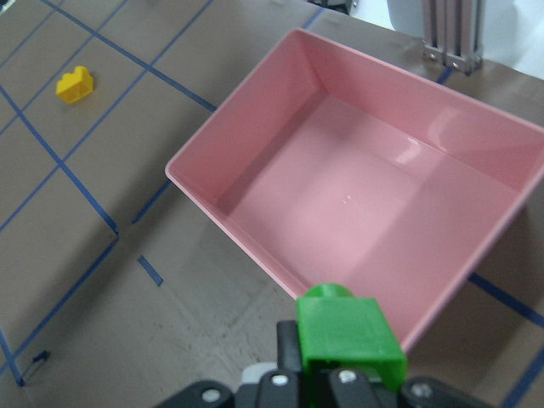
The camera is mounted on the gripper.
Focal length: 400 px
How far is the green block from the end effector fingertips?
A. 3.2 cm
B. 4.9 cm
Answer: A
